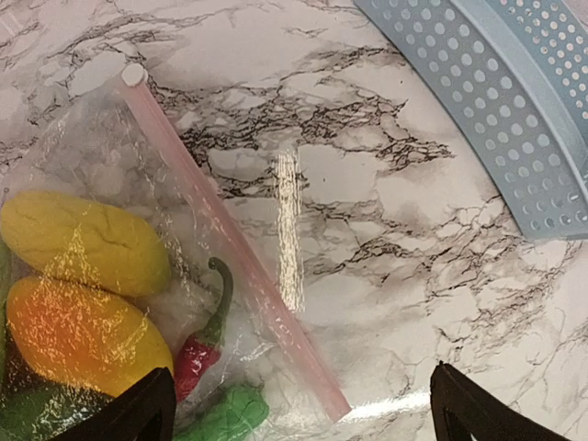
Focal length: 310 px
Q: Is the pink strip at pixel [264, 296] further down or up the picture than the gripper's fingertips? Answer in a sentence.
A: In the picture, the pink strip at pixel [264, 296] appears further up.
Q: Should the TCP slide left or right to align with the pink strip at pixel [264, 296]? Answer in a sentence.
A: From the hand's current position, the pink strip is to the left.
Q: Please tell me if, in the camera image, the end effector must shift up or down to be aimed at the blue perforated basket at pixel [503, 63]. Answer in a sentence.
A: Per the wrist feed, pointing the jaws at the blue perforated basket needs a move up.
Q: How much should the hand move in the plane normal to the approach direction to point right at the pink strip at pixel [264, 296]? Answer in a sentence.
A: The sideways and vertical offset from the gripper's axis to the pink strip at pixel [264, 296] is 0.9 in left and 1.1 in down.
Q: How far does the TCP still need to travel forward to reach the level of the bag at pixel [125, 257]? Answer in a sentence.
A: The axial distance from the jaws to the bag at pixel [125, 257] is 2.4 in.
